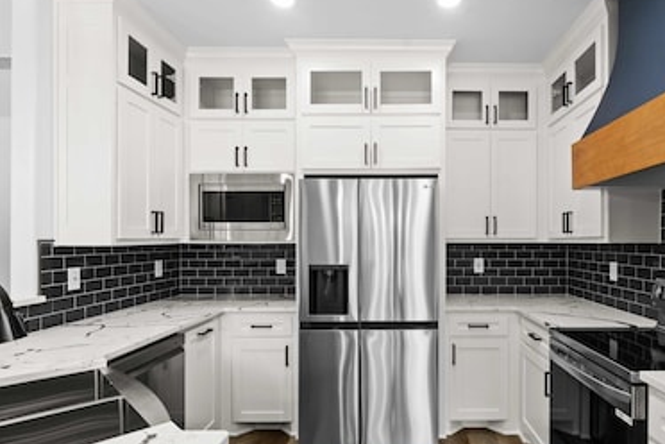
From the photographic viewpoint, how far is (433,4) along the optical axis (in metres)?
2.62

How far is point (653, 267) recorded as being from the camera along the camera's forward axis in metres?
2.45

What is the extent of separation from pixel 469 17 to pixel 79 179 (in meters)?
2.29

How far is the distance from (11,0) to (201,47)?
1.00 m

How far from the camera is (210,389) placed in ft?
10.3

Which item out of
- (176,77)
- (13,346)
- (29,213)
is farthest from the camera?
(176,77)

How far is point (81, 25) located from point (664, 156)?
2811mm

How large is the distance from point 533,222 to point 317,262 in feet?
5.13

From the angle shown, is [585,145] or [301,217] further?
[301,217]

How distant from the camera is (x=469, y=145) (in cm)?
339

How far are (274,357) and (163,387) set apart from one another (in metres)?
0.88

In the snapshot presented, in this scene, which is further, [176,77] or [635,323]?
[176,77]

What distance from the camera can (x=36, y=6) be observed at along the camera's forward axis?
2716 millimetres

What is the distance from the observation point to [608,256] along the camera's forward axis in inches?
117

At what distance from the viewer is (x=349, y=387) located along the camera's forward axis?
9.87ft

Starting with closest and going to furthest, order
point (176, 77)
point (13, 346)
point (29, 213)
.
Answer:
point (13, 346) → point (29, 213) → point (176, 77)

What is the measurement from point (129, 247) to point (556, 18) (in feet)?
9.88

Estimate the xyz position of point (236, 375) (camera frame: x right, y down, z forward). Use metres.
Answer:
(-0.61, 1.02, 3.30)

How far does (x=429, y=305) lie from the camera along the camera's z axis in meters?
2.97

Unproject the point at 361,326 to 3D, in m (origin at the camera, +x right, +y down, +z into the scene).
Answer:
(0.20, 0.66, 3.03)

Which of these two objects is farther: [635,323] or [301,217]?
[301,217]

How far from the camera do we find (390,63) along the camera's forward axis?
3.26 metres

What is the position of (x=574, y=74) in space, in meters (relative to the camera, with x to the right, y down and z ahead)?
(1.47, -0.89, 2.78)
